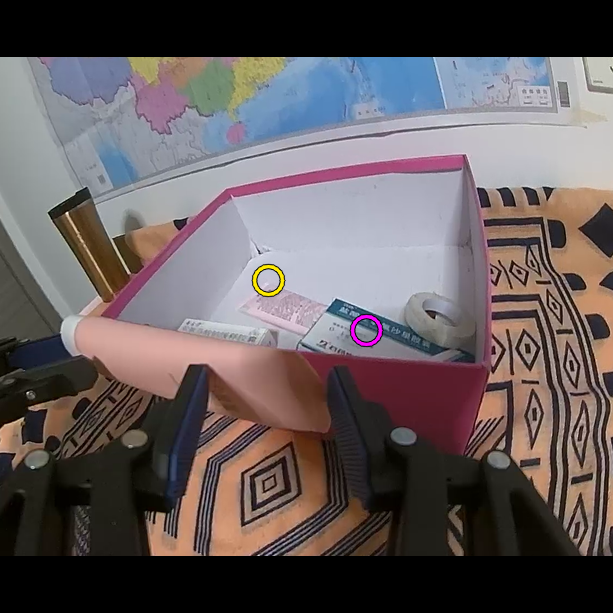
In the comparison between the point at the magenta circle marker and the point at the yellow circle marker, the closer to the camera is the point at the magenta circle marker.
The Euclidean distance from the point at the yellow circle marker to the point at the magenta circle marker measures 8.0 inches.
